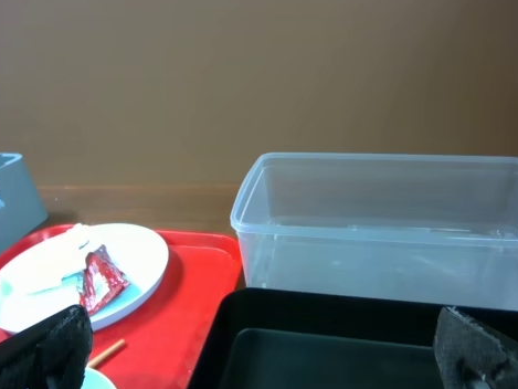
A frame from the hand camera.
Q: How far is the black tray at (294,342) from me, looking through this camera, in centimeters?
A: 31.5 centimetres
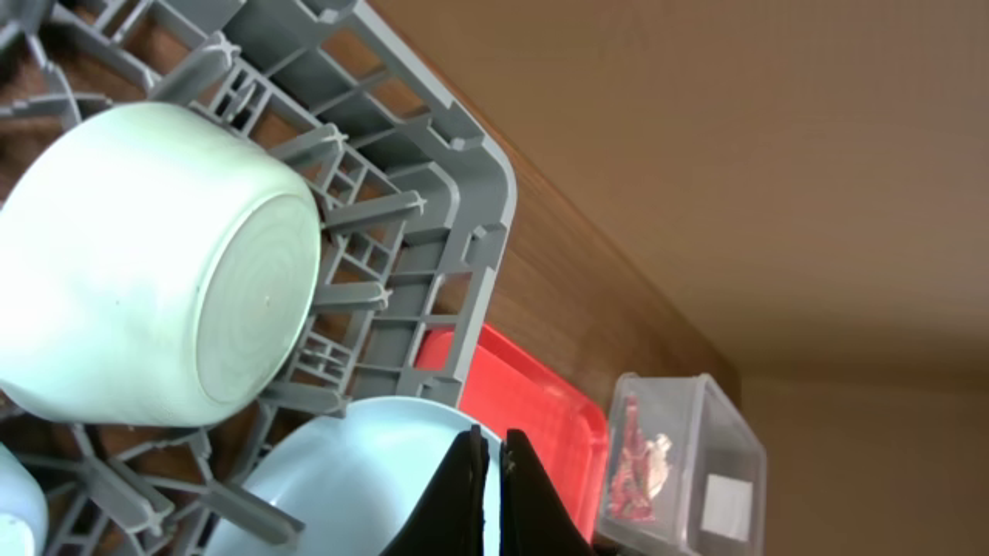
Q: How far is the red serving tray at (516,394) from me, looking through this camera, in centimeters?
A: 45.1 centimetres
